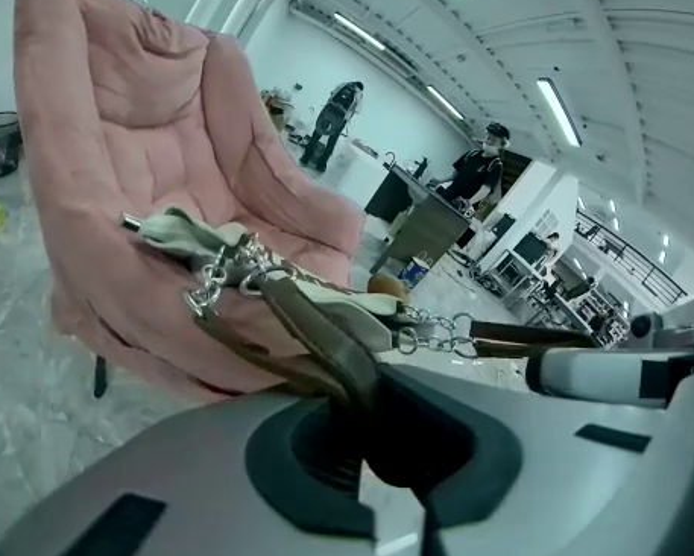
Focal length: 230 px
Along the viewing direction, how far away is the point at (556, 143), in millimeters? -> Depth: 2676 mm.
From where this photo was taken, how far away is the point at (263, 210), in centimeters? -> It's 60.4 cm away.
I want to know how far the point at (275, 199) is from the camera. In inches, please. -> It's roughly 23.4 in from the lens.
